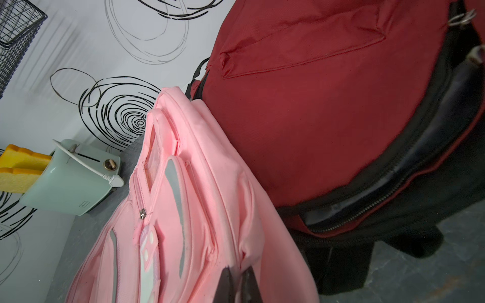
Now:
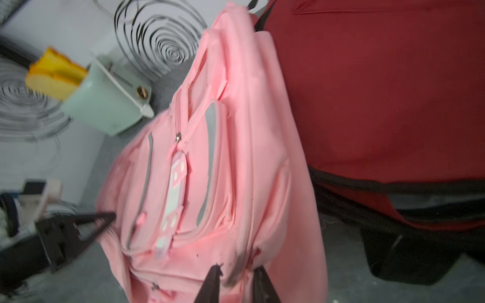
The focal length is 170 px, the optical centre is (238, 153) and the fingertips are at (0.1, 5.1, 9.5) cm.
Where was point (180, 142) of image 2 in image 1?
[145, 217]
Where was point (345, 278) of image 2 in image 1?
out of view
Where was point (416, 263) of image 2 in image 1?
[347, 269]
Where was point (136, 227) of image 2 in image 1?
out of view
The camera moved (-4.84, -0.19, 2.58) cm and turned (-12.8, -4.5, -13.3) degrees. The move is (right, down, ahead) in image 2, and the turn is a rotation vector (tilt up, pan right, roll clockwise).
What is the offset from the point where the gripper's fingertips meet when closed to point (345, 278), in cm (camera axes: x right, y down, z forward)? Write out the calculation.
Same point in image 1: out of view, so can't triangulate
Estimated depth ≈ 17.1 cm
Right of the camera ≈ 10.8 cm
Down from the camera ≈ 11.7 cm
Offset = (right, down, depth) − fingertips = (10.8, 11.7, 17.1) − (0.1, 5.1, 9.5) = (10.7, 6.6, 7.6) cm
Between the fingers? no
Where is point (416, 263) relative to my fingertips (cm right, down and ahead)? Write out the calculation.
Same point in image 1: (347, 269)
Lens distortion: small
Without the rotation = (347, 269) rotated by (12.8, 4.5, 13.3) degrees = (327, 244)
Disparity in x = 327 − 416 = -89 px
Pixels from centre = 327 − 238 = 89 px
Depth = (focal length × move right − pixels from centre × move ahead) ÷ disparity = (170 × (-4.84) − 89 × 2.58) ÷ (-89) = (-822.8 − 229.62) ÷ (-89) = -1052.42 ÷ (-89) = 11.8 cm
Right of the camera ≈ 12.4 cm
Down from the camera ≈ 7.1 cm
Offset = (right, down, depth) − fingertips = (12.4, 7.1, 11.8) − (0.1, 5.1, 9.5) = (12.3, 2.0, 2.3) cm
Between the fingers? no
